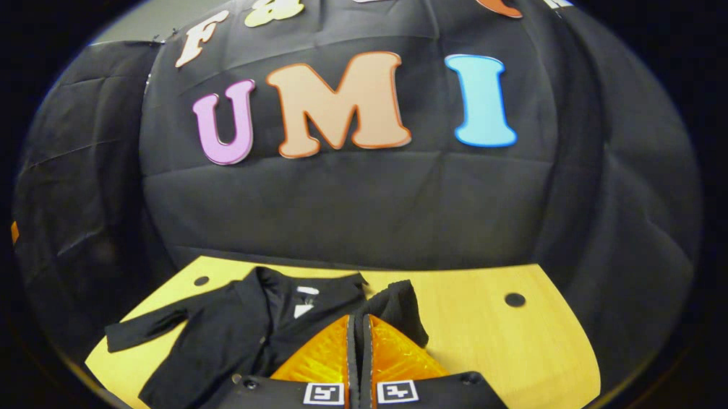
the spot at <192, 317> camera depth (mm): 369
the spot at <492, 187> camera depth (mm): 579
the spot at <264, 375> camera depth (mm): 252
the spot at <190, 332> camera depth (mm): 324
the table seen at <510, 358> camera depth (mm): 266
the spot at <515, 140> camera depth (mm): 540
